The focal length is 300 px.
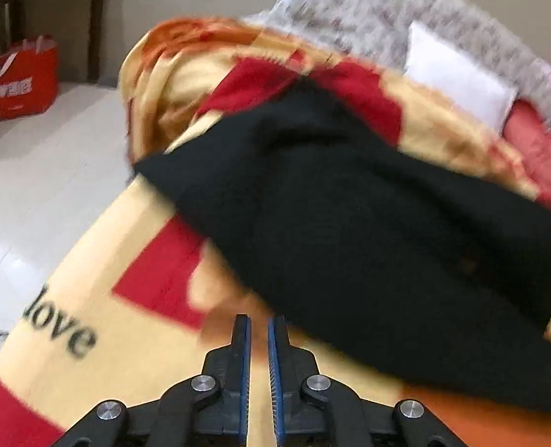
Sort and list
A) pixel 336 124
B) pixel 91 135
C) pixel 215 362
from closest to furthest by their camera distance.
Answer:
pixel 215 362, pixel 336 124, pixel 91 135

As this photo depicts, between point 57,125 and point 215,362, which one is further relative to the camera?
point 57,125

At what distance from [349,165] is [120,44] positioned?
1628mm

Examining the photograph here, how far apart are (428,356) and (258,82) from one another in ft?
1.062

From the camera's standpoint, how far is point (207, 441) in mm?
58

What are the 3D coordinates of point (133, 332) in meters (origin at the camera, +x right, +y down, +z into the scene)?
(-0.076, 0.058, 0.142)

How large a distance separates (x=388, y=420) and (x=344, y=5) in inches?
40.37

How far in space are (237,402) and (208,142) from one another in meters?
0.199

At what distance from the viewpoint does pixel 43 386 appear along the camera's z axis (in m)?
0.105

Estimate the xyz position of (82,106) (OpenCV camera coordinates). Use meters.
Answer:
(-0.914, -0.597, 1.178)

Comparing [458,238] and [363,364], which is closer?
[363,364]

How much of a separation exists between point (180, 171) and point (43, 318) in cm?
13.2

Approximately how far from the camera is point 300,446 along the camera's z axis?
0.202ft

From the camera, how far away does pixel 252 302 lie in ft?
0.577

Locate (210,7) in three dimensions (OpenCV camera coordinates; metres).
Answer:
(-0.268, -0.986, 1.092)

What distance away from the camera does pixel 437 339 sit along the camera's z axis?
177 millimetres

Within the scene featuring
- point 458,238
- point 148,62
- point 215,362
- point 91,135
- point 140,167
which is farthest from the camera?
point 91,135

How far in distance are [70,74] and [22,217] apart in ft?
3.694

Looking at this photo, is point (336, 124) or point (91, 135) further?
point (91, 135)

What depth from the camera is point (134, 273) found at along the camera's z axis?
16.6cm

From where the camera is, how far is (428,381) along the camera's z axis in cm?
15.7

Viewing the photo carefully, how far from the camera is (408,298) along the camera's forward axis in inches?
7.57

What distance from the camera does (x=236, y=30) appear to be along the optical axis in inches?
19.02
